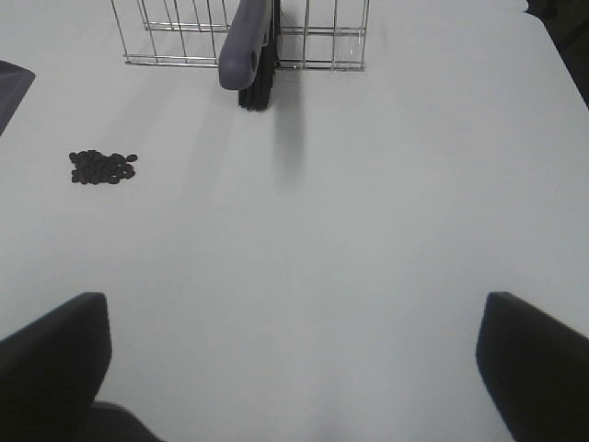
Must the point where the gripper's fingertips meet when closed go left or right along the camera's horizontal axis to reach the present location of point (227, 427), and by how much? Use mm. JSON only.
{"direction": "left", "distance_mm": 46}

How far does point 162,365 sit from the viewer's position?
13.56 inches

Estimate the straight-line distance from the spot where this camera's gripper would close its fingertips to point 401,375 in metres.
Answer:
0.25

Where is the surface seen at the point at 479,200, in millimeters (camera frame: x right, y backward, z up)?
(178, -446, 5)

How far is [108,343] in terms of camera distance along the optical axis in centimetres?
12.0

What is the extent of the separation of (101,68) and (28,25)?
15.8 centimetres

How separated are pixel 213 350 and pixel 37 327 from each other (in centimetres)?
27.0

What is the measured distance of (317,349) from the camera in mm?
352

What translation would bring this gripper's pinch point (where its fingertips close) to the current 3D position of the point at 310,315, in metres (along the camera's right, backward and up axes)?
(0.013, -0.249, -0.057)

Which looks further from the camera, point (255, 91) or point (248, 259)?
point (255, 91)

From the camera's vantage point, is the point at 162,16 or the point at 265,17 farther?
the point at 162,16

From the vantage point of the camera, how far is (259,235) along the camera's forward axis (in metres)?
0.42

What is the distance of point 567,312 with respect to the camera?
37.3 centimetres

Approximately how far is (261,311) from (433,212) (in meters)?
0.19

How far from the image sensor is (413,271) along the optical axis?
0.40 metres

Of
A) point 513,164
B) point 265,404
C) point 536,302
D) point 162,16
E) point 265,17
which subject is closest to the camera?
point 265,404

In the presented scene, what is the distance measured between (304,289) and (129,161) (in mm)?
231

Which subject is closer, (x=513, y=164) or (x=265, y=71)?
(x=513, y=164)

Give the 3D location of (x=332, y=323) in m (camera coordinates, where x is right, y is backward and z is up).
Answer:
(0.030, -0.365, -0.094)

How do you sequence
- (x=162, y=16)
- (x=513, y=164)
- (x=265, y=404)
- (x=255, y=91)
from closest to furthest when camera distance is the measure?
(x=265, y=404)
(x=513, y=164)
(x=255, y=91)
(x=162, y=16)

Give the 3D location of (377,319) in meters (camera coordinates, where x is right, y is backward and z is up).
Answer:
(0.066, -0.368, -0.091)

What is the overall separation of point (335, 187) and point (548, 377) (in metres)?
0.37

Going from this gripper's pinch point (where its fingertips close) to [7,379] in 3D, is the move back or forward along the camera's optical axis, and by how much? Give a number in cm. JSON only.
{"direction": "back", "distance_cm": 4.1}

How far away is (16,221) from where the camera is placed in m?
0.43

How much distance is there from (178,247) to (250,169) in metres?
0.11

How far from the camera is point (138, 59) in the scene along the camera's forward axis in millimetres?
590

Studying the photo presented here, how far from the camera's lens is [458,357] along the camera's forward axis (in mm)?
349
